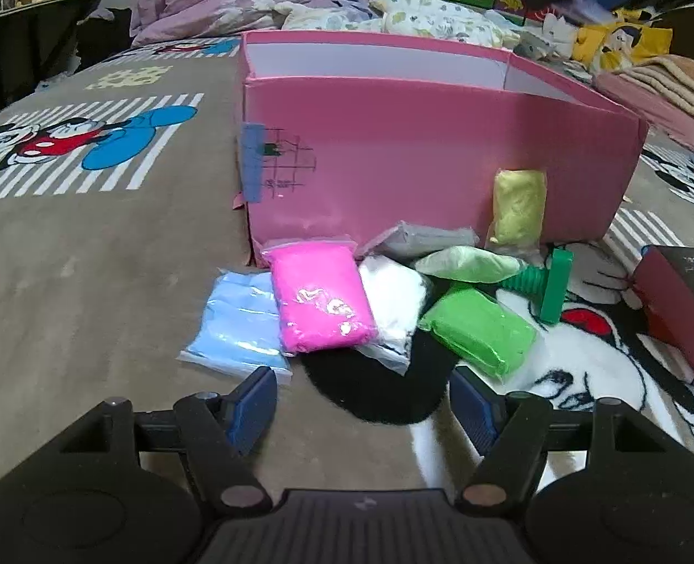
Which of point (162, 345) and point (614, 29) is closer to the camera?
point (162, 345)

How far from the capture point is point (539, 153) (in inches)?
8.71

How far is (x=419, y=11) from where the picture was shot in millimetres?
852

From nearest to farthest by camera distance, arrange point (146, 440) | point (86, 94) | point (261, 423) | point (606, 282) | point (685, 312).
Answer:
point (146, 440) → point (261, 423) → point (685, 312) → point (606, 282) → point (86, 94)

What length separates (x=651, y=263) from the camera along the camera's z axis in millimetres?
242

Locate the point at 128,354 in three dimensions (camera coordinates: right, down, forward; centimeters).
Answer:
(-10.2, 3.4, 17.1)

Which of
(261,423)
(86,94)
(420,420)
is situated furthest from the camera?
(86,94)

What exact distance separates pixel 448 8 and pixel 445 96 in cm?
91.2

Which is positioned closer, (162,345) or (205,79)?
(162,345)

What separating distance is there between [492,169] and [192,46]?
88.8cm

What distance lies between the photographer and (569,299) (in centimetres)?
23.4

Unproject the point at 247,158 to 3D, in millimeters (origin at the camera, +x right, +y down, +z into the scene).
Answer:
(-48, -59, 188)

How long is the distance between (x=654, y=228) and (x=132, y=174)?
0.49 metres

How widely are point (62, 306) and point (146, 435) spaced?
0.474 ft

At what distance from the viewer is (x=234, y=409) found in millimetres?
106

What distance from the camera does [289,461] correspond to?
0.14m

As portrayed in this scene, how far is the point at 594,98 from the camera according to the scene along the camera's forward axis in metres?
0.27

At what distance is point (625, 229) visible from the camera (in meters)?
0.32

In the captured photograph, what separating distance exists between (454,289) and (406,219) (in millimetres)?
50

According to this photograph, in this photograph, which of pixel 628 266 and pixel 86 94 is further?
pixel 86 94

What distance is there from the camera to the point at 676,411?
170mm

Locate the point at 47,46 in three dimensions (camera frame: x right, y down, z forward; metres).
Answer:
(-1.372, -1.049, 1.267)

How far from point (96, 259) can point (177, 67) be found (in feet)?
1.96
